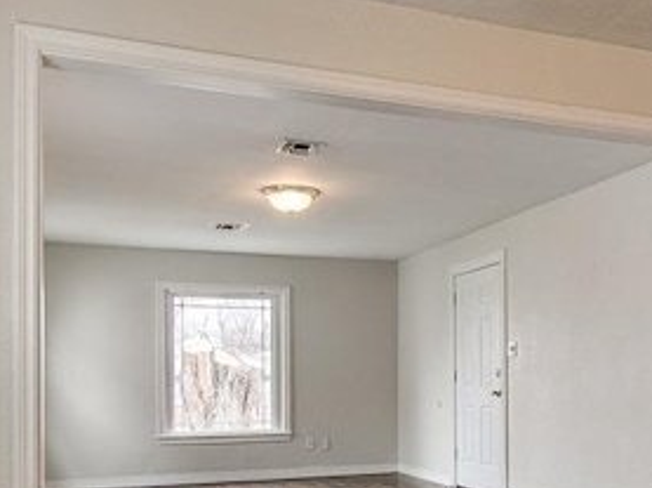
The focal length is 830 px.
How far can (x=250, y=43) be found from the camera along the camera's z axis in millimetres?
3139

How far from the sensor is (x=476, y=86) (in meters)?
3.37

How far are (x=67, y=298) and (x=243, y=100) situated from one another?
516 centimetres

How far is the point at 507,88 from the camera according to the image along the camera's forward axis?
341 cm

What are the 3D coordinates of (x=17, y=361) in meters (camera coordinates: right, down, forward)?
(-0.94, 0.38, 2.72)

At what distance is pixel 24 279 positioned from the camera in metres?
2.76

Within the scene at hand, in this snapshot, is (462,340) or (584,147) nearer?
(584,147)

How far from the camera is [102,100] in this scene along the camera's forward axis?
4.35m

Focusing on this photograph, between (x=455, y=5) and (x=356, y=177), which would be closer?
(x=455, y=5)

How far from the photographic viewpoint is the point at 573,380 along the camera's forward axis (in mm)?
6004

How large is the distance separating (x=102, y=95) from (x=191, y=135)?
0.69 metres

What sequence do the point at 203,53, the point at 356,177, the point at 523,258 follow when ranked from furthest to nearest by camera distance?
the point at 523,258, the point at 356,177, the point at 203,53

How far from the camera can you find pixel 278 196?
592cm

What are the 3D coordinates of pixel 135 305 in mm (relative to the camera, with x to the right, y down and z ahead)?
(-1920, 665, 8906)

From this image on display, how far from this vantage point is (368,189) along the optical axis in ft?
20.1

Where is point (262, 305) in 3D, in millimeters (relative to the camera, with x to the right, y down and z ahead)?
(-670, 694, 9305)

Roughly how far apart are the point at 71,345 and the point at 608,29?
22.0 ft

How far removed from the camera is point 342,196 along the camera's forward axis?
20.8ft

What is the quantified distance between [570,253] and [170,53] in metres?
3.99

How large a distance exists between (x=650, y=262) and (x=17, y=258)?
3.92 metres

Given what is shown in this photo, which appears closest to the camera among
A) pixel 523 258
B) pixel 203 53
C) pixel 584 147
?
pixel 203 53

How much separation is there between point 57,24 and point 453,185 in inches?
135

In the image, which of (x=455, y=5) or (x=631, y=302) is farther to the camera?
(x=631, y=302)
